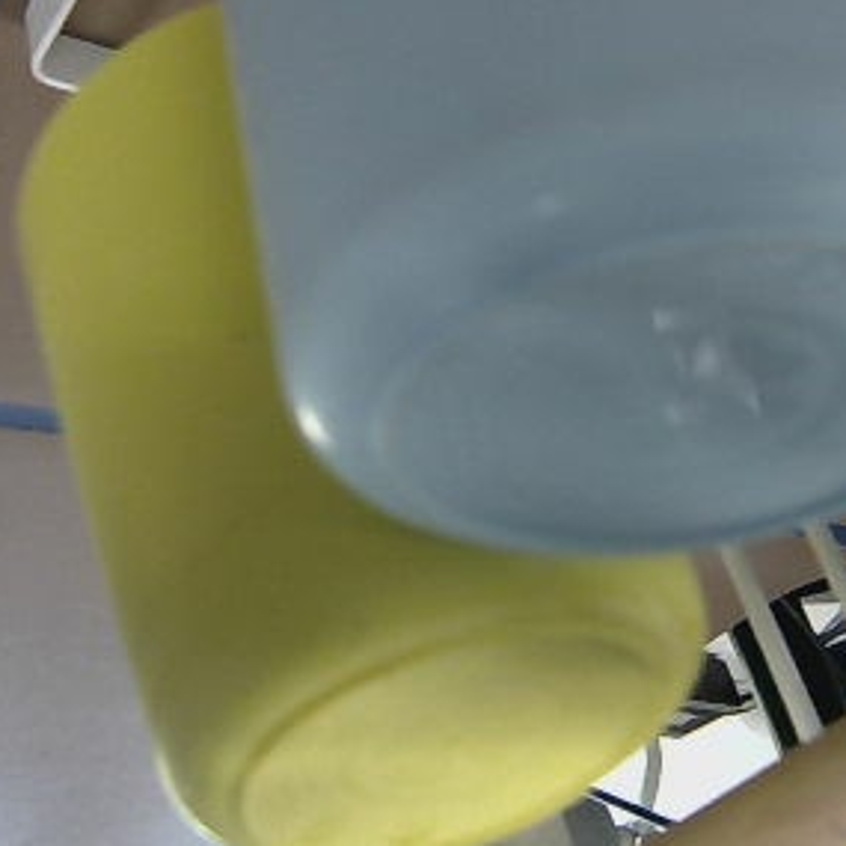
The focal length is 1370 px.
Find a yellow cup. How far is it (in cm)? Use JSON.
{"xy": [375, 696], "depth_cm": 12.2}
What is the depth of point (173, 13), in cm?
26.0
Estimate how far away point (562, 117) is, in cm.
7.9
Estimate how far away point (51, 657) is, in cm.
46.3
